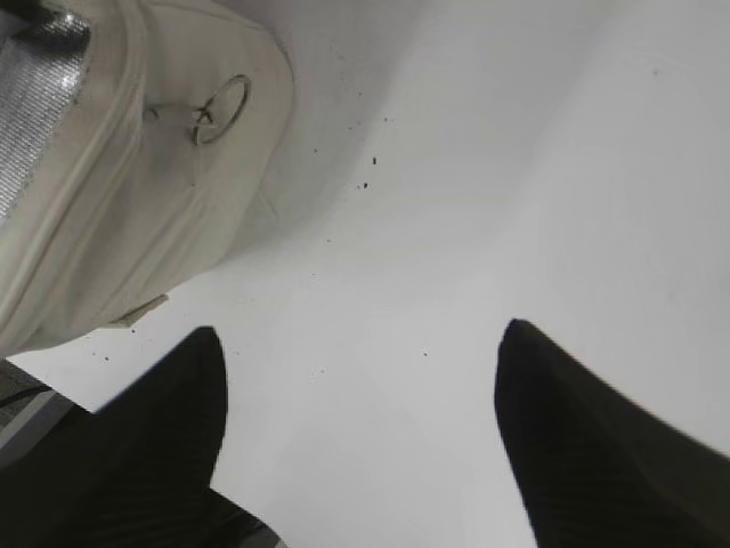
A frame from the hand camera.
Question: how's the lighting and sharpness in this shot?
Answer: dim and a bit soft

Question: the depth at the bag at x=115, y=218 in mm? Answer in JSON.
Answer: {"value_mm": 179}

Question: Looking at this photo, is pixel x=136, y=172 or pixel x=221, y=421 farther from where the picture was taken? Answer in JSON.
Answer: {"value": "pixel x=136, y=172"}

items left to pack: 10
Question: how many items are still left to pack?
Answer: there are 10 items left to pack.

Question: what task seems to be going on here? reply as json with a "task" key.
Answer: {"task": "unclear, maybe handling the pale fabric item on the white surface"}

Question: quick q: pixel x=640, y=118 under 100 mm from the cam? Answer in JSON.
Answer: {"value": false}

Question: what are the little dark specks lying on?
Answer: they're scattered on the white surface.

